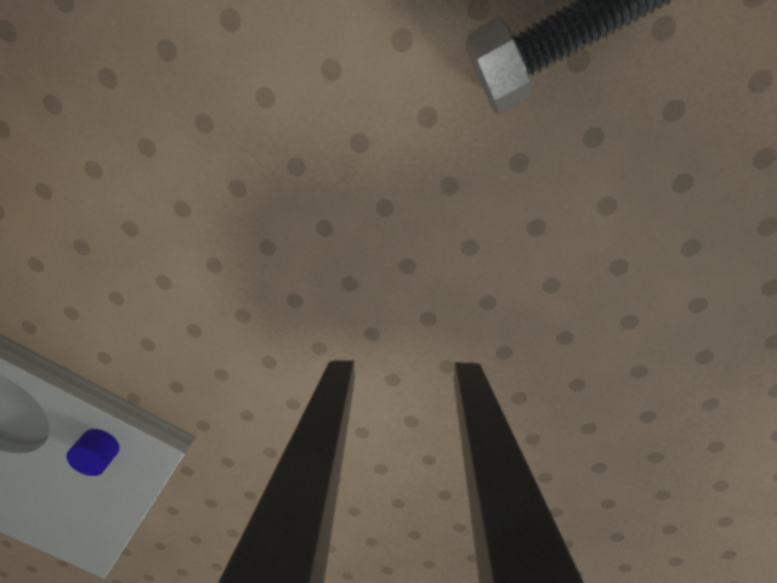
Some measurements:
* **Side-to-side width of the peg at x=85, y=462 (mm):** 14 millimeters
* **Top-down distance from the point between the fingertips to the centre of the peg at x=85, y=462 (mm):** 126 millimeters
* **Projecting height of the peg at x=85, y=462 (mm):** 9 millimeters
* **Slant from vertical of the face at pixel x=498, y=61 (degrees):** 90°
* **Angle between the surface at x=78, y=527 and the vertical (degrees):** 90°
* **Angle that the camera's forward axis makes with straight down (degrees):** 28°
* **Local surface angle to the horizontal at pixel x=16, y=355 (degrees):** 90°
